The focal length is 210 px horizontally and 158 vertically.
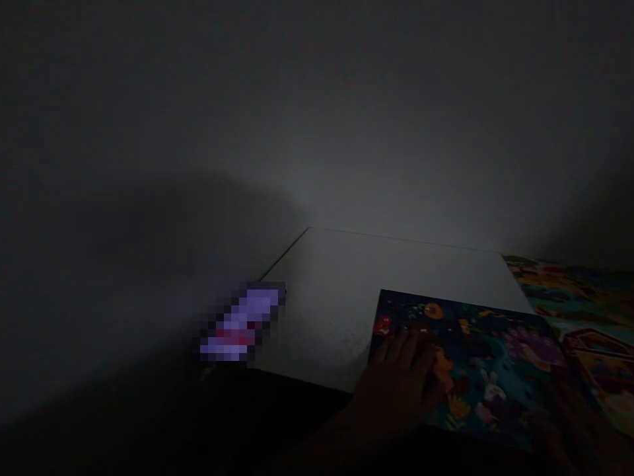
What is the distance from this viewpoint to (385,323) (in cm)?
35.2

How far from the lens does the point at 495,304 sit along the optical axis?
0.360 m

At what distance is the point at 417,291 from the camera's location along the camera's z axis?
0.408 m

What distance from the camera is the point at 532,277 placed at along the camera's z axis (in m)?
0.414

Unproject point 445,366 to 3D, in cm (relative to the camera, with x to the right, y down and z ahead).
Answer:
(19.1, 25.6, 27.8)

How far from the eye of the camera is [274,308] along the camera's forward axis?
1.383 ft

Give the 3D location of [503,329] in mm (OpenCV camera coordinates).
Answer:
(331, 219, 315)

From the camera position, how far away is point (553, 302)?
352 millimetres

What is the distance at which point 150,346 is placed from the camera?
0.544m

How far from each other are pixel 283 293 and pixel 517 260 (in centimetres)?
61.0

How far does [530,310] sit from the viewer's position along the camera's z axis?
13.47 inches

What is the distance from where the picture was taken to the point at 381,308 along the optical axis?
382mm

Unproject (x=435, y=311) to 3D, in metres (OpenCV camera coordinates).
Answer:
(0.227, 0.188, 0.362)

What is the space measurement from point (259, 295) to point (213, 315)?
113mm

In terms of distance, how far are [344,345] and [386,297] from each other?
13.9 centimetres
